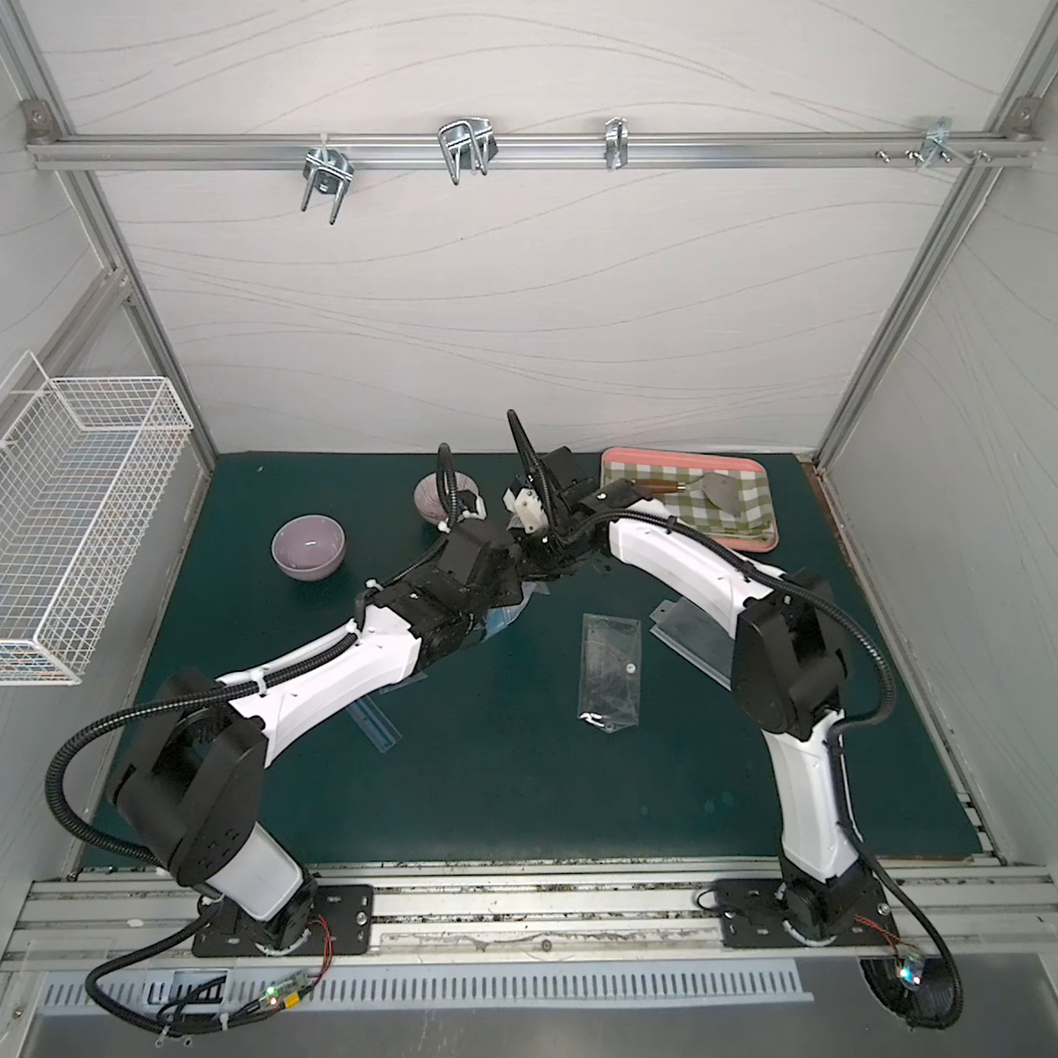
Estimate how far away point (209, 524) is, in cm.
116.1
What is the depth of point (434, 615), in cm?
62.4
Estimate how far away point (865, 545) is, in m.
1.168
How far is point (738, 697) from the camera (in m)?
0.591
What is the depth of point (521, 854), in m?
0.803
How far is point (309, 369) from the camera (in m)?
1.114
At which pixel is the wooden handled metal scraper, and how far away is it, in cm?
(722, 490), 117.5 cm
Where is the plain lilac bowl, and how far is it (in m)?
(309, 547), 1.075 m
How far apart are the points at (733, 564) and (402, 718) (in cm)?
52.9
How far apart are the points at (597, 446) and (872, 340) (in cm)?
49.1
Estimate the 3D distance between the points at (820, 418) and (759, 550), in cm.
30.8
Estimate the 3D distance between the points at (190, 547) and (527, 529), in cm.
62.1
